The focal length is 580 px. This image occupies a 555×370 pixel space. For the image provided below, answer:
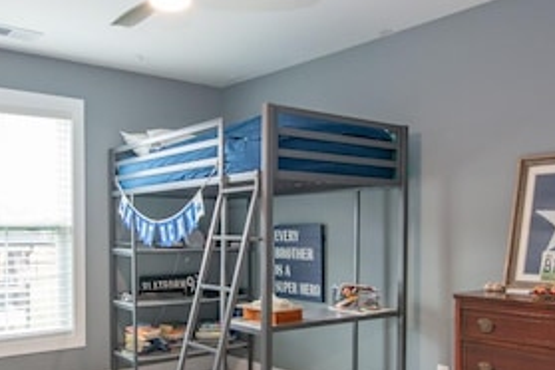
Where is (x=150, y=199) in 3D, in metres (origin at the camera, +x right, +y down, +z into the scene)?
(-1.05, 0.13, 4.68)

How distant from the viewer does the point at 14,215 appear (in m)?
4.07

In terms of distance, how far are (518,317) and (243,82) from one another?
10.6 feet

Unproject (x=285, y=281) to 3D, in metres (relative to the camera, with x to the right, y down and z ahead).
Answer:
(0.06, 0.78, 4.59)

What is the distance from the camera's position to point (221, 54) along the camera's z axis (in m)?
4.32

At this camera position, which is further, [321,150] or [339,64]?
[339,64]

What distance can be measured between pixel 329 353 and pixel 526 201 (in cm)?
182

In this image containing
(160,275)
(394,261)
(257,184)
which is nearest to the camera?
(257,184)

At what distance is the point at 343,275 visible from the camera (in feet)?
13.7

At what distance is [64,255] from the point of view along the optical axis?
4.30 meters

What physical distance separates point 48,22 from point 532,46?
2.82m

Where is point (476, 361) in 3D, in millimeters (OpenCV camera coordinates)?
(934, 838, 2723)

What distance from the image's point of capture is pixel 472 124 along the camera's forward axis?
3.51 metres

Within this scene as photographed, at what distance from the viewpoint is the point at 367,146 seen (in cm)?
346

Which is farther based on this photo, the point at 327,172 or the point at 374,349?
the point at 374,349

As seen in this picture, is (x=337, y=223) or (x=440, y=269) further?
(x=337, y=223)

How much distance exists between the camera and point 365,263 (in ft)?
13.1

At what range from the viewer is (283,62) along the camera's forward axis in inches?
181

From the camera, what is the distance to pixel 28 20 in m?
3.57

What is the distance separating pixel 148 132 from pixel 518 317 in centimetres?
289

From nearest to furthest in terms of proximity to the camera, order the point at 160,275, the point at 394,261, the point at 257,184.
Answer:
the point at 257,184
the point at 394,261
the point at 160,275

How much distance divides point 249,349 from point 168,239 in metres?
1.30

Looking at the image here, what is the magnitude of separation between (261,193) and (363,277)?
131 centimetres
